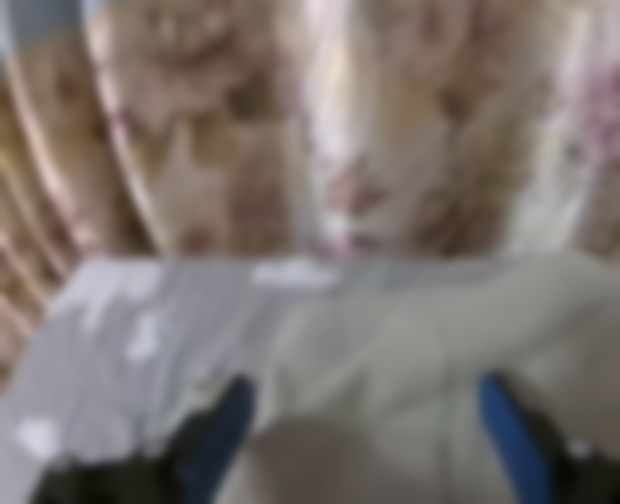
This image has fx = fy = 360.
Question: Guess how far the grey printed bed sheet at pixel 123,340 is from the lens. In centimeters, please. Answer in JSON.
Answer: {"value_cm": 27.1}

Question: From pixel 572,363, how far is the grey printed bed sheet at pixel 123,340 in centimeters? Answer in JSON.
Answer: {"value_cm": 31.4}

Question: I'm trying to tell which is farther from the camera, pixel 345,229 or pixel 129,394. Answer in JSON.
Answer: {"value": "pixel 345,229"}

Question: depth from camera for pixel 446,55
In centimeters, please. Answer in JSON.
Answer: {"value_cm": 23.1}

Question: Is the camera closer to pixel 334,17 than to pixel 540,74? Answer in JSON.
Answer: {"value": true}

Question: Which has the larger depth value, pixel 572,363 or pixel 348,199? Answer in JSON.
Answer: {"value": "pixel 348,199"}

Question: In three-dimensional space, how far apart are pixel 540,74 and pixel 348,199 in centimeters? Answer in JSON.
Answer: {"value_cm": 23.4}

